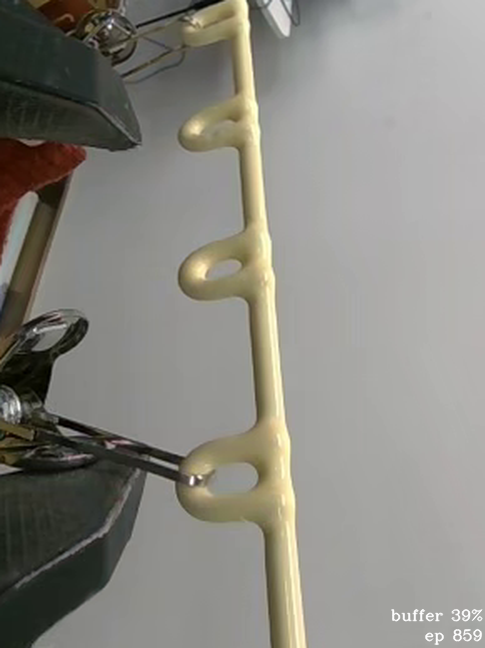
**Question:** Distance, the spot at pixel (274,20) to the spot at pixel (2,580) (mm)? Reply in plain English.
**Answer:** 1094mm

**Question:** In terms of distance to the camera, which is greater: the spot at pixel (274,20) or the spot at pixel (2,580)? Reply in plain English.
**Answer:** That would be the spot at pixel (274,20).

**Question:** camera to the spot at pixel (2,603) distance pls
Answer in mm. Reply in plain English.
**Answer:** That's 66mm.

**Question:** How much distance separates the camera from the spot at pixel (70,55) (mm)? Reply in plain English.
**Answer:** 73mm, roughly.

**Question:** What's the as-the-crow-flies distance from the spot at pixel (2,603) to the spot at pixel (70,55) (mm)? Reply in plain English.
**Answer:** Around 60mm.

